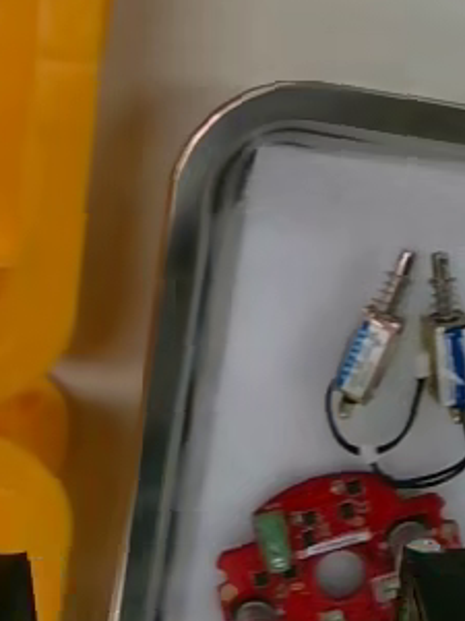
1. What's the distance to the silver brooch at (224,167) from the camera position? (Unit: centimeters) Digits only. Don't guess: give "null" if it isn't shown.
null
2. How far off is pixel (182,431) from whoever took this picture? (Unit: centimeters) Digits only.
29.4
3. I'm wondering how far the circuit board at (331,597) is from pixel (176,512). (Unit: centimeters) Digits only. Don't guess: give "null" if it isn't shown.
6.6
4. please estimate depth for pixel (420,181)
(Unit: centimeters) Digits only.
27.8
